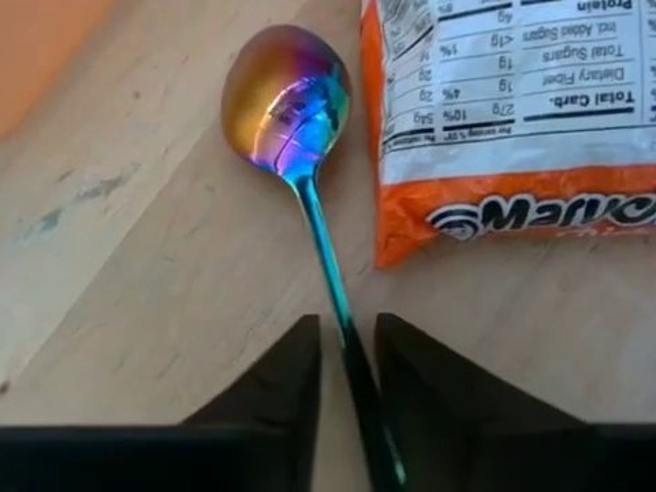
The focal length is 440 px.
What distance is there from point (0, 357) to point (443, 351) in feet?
0.399

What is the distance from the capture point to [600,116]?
8.4 cm

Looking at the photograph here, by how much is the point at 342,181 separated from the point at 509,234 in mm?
44

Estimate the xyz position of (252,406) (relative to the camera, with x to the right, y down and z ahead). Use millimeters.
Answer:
(-11, 23, 61)

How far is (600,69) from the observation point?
83 mm

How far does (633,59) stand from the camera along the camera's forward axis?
8.3cm

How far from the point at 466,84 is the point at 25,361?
0.134m

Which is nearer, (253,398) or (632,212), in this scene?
(253,398)

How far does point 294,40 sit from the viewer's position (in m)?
0.111

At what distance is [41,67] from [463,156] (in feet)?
0.427

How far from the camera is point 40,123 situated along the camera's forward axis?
0.133 m

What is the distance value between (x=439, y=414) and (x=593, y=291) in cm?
6.4

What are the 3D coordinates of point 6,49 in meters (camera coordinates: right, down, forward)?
(-0.102, -0.062, 0.134)

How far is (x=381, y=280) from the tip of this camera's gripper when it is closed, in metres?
0.015

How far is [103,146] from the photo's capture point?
0.423ft

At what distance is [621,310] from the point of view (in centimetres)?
10.7

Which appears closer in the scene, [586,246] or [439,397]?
[439,397]

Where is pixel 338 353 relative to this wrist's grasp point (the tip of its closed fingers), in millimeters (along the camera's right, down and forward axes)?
(-1, 7, 2)

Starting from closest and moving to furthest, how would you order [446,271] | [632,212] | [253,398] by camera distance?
[253,398] < [632,212] < [446,271]

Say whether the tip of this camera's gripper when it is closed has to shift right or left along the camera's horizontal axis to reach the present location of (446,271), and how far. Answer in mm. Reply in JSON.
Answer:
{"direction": "right", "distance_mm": 26}

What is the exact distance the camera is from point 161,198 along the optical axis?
12.4 cm

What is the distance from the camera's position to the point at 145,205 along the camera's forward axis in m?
0.124

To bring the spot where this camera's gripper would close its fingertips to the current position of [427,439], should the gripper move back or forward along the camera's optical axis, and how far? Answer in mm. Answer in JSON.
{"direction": "back", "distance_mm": 37}

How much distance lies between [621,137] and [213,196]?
94mm

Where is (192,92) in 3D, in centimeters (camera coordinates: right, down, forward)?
(-4.0, -4.6, 12.9)

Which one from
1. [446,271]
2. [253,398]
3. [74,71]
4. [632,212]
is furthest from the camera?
[74,71]

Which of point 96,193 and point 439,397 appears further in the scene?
point 96,193
